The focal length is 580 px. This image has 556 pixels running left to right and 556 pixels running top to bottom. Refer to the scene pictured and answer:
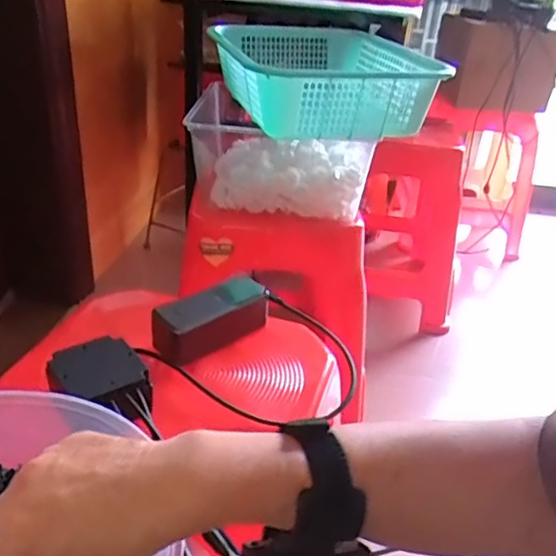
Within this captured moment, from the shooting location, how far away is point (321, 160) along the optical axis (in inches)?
38.27

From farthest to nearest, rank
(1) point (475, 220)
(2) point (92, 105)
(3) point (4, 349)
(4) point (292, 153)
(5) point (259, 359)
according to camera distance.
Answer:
(1) point (475, 220), (2) point (92, 105), (3) point (4, 349), (4) point (292, 153), (5) point (259, 359)

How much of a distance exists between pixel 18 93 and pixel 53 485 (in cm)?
122.5

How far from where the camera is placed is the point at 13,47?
1.235 metres

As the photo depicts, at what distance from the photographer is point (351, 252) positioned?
39.53 inches

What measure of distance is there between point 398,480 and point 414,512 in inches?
0.76

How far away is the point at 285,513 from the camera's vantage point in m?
0.293

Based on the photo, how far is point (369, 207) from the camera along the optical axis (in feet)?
6.684

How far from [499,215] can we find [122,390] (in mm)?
1572

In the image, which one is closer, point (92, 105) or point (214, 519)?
point (214, 519)

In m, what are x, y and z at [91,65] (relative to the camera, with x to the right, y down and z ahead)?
(-0.530, -0.605, 1.658)

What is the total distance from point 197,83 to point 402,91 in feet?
2.435

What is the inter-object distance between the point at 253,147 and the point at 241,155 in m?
0.029

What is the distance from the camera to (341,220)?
0.959 meters

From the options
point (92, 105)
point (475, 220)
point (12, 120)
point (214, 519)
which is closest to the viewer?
point (214, 519)

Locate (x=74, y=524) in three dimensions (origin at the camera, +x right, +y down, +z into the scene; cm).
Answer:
(-9.8, 11.8, 28.0)

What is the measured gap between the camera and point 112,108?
1752 mm

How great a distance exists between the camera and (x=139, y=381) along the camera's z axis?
0.525 metres

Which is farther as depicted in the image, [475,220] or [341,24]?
[475,220]

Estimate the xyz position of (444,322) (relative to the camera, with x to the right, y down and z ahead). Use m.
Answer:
(0.444, 0.119, 1.551)

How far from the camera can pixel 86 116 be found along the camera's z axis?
1.720m

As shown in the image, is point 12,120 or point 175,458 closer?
point 175,458

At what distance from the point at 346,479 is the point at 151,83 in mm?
1749
